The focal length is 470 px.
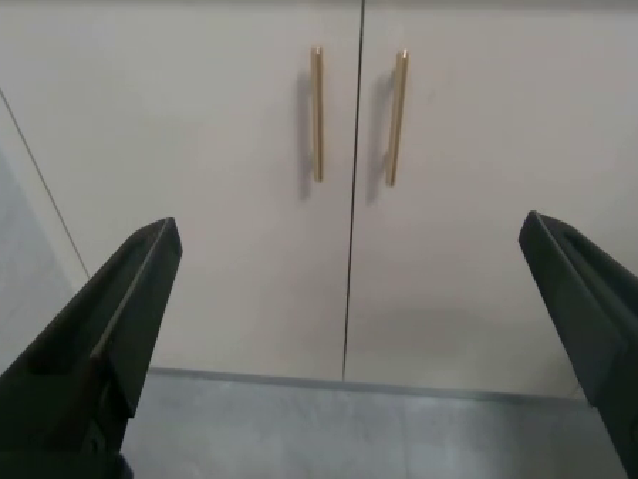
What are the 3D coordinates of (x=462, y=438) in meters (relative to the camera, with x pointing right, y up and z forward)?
(0.262, -0.367, 0.825)

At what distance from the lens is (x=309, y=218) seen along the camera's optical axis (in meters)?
0.568

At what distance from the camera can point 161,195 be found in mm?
566

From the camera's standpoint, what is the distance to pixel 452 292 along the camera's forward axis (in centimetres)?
63.2

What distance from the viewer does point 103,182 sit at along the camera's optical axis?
0.562 m

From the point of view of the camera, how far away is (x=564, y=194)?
0.511 metres

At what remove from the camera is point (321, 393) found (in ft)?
2.952

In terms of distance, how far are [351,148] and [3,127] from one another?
15.92 inches

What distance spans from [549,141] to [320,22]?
0.856 feet

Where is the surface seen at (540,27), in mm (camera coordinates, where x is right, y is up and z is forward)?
(195, 186, 405)

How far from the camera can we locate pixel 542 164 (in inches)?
19.34

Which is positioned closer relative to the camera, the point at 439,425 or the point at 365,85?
the point at 365,85

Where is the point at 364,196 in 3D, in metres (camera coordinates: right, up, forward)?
(0.052, 0.049, 0.541)

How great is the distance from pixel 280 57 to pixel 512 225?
0.328 meters

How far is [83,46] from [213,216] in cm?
23.1

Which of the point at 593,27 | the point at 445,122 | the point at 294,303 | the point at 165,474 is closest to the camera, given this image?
the point at 593,27

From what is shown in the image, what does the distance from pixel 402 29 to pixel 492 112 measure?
0.408 ft

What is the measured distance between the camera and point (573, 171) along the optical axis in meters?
0.492

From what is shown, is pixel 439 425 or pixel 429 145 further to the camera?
pixel 439 425

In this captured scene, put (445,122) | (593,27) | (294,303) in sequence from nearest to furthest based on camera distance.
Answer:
(593,27), (445,122), (294,303)

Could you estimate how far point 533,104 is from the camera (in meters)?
0.450

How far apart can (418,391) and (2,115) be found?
802mm

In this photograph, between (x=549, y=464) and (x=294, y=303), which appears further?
(x=549, y=464)
